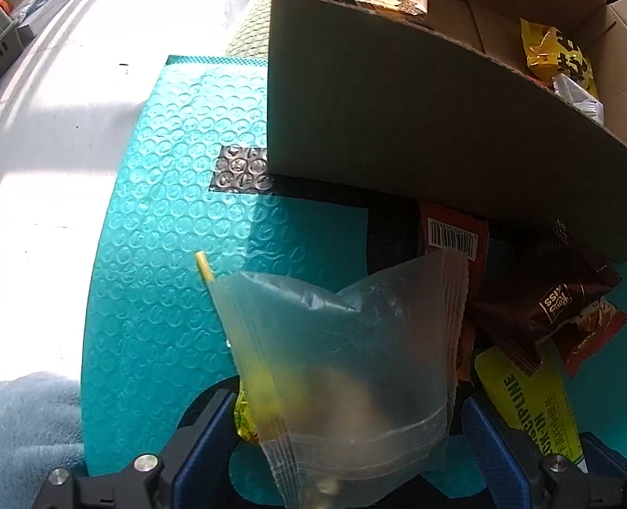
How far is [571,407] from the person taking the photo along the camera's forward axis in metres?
0.122

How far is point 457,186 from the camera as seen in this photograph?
122 millimetres

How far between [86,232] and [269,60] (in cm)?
62.5

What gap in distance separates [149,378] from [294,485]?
0.070 meters

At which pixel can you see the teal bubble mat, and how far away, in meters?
[159,241], 0.131 meters

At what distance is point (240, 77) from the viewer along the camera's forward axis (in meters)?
0.157

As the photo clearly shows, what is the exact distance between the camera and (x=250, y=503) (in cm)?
10.4

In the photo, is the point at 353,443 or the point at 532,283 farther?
the point at 532,283

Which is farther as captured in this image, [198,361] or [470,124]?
[198,361]

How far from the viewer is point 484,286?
13.0cm

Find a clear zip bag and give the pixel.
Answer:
[350,383]

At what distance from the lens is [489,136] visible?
0.087 metres

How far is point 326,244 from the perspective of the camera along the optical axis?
0.135 meters

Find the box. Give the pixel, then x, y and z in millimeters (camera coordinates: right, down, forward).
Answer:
[432,116], at (33, -41, 87)

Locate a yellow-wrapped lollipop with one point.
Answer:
(242, 412)

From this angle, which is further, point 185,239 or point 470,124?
point 185,239

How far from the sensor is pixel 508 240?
146 mm

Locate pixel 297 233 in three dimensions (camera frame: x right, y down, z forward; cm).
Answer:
(-0.6, -0.8, 13.5)

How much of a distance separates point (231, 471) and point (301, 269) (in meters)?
0.085

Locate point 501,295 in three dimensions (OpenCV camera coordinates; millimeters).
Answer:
(76, 15, 120)

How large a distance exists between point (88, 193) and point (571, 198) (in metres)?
0.725
